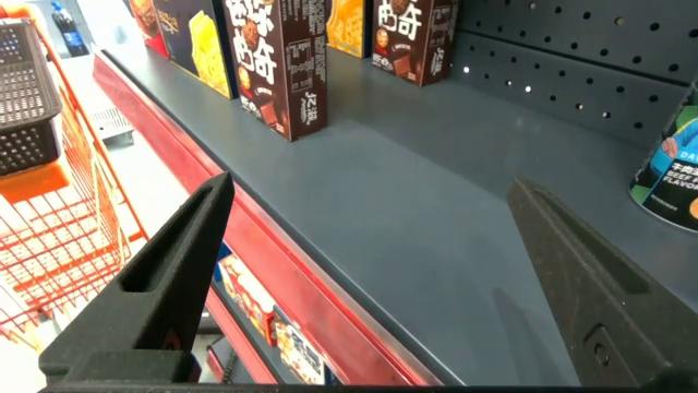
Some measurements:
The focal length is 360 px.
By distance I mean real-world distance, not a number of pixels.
Distance (the point at (636, 238), the point at (569, 94)) ... 19 cm
extra depth of the point at (209, 95) over the point at (541, 257) ... 29 cm
nearest to cam (the point at (569, 94)|the point at (636, 238)) ... The point at (636, 238)
the point at (448, 238) depth value ... 24 cm
real distance the point at (541, 257) to the point at (398, 252) ... 13 cm
estimated depth of the point at (398, 252) ... 23 cm
the point at (448, 238) ↔ the point at (209, 95) distance ... 30 cm
the point at (349, 247) camera range ... 23 cm
